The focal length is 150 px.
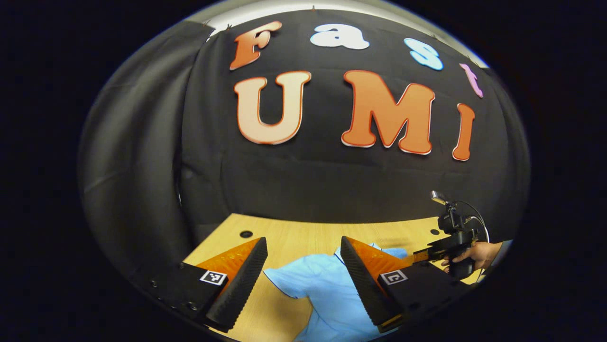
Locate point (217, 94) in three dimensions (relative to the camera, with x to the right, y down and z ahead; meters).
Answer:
(-0.402, -0.417, 0.537)

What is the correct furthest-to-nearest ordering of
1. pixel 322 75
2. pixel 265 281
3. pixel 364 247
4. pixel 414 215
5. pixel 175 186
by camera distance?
pixel 414 215
pixel 175 186
pixel 322 75
pixel 265 281
pixel 364 247

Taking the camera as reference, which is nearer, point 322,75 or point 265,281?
point 265,281

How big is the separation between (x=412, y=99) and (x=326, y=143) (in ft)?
1.317

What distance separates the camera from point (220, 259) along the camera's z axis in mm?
92

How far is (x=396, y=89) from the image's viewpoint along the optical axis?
39.9 centimetres

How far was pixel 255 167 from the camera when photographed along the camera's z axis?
2.031ft

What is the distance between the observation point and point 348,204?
612 mm

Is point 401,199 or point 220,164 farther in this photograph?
point 220,164

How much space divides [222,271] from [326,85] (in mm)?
595

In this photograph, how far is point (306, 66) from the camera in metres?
0.441

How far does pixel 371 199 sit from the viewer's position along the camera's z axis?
1.926 feet

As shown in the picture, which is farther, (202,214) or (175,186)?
(202,214)

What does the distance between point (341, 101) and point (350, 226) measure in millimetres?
588

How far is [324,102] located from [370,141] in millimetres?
229

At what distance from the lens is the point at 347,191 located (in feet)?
1.930

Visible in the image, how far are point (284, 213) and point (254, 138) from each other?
0.399 m

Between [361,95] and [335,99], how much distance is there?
96mm

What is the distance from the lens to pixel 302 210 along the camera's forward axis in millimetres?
657

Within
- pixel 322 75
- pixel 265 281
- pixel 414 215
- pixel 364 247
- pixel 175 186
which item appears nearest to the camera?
pixel 364 247

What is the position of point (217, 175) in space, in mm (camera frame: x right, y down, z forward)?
(-413, 15, 652)

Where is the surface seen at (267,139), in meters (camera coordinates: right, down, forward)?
(-0.141, -0.148, 0.569)

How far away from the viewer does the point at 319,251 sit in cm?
47.6
